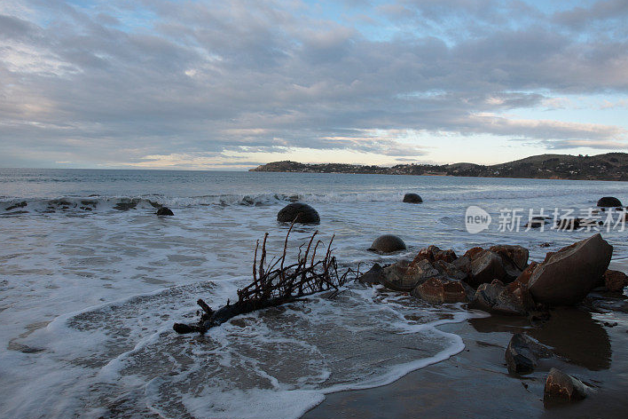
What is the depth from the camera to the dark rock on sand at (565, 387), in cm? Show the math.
Edge pixels: (543, 390), (587, 390)
Physical size across the view ≈ 28.8 cm
Size in pixels = 587 − 543 = 44 px
Focal length ≈ 390 px
Distance = focal length × physical size / size in pixels = 390 × 28.8 / 44 = 255.3 cm
